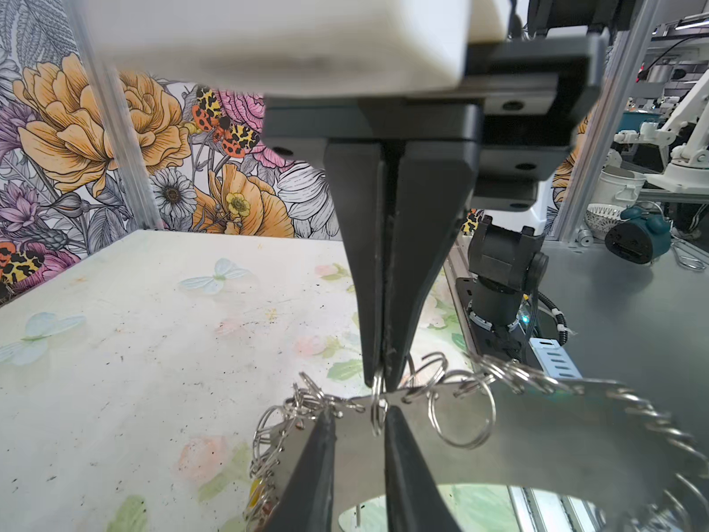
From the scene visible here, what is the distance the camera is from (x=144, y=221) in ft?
2.525

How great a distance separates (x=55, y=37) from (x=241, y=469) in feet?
2.539

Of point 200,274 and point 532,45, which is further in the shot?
point 200,274

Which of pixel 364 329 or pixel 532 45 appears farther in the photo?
pixel 364 329

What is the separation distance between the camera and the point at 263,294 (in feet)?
1.656

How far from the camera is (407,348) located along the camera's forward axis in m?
0.104

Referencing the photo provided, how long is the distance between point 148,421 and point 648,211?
33.77 inches

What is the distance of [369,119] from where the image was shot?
0.281 ft

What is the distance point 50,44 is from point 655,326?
1.110m

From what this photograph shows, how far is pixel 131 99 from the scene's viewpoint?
65.7cm

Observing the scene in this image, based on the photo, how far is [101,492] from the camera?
0.268 meters

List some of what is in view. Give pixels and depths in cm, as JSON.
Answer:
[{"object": "teal clock", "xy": [632, 236], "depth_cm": 56.9}]

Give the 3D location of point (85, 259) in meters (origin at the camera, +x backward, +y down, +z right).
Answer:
(-0.642, -0.013, -0.568)

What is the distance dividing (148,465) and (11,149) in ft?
1.851

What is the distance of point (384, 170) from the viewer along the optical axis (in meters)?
0.090

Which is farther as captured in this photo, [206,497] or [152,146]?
[152,146]

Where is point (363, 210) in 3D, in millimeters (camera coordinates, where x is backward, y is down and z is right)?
(-92, -16, 3)

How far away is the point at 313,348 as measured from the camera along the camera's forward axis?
404 millimetres
